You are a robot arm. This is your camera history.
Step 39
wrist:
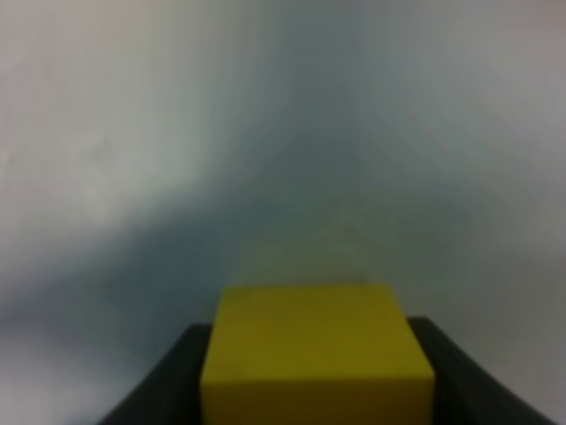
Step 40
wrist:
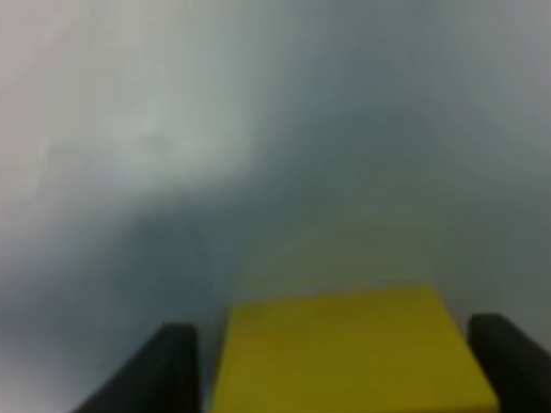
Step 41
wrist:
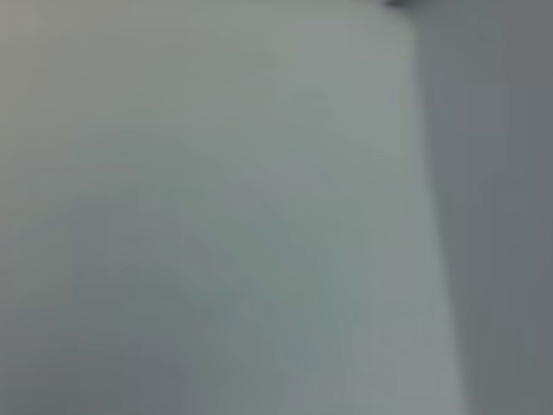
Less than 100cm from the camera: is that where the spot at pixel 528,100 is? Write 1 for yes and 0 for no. 1
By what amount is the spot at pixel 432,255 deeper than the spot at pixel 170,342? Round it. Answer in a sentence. Subtracting the depth of the spot at pixel 170,342 from that of the spot at pixel 432,255 gives 8cm.
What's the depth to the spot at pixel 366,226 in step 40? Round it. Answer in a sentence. The spot at pixel 366,226 in step 40 appears at a camera distance of 13cm.
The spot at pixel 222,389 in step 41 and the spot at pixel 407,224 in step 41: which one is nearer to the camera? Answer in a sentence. Out of the spot at pixel 222,389 in step 41 and the spot at pixel 407,224 in step 41, closest to the camera is the spot at pixel 222,389 in step 41.
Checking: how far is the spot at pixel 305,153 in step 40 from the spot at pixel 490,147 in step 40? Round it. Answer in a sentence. The estimated distance from the spot at pixel 490,147 in step 40 to the spot at pixel 305,153 in step 40 is 4cm.
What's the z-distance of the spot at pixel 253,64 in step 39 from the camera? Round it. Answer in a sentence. The spot at pixel 253,64 in step 39 is at a depth of 12cm.
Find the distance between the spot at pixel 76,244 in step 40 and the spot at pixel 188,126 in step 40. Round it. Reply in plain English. Straight-line distance, the spot at pixel 76,244 in step 40 to the spot at pixel 188,126 in step 40: 3cm.
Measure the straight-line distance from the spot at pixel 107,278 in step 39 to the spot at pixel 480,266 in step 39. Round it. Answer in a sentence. Taking depth into account, the spot at pixel 107,278 in step 39 and the spot at pixel 480,266 in step 39 are 9cm apart.
